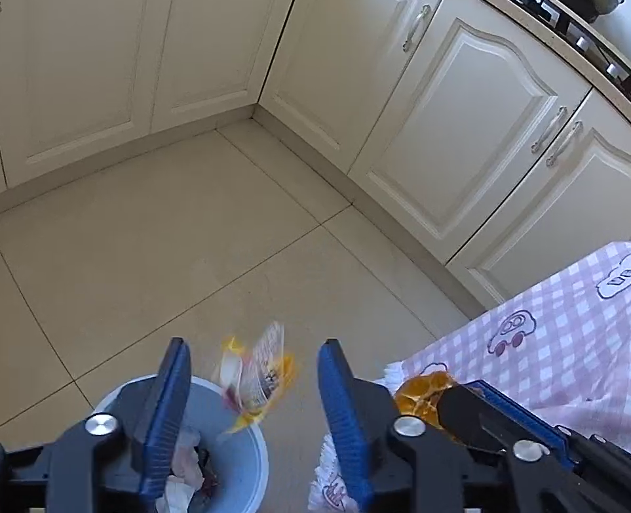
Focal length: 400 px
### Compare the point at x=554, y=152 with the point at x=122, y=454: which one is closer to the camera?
The point at x=122, y=454

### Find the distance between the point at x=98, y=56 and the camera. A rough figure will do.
703 mm

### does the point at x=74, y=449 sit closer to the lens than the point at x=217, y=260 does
Yes

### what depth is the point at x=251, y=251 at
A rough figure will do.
1027 mm

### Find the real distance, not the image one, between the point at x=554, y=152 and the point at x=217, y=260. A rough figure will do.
864 mm

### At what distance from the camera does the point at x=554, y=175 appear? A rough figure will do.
846 mm

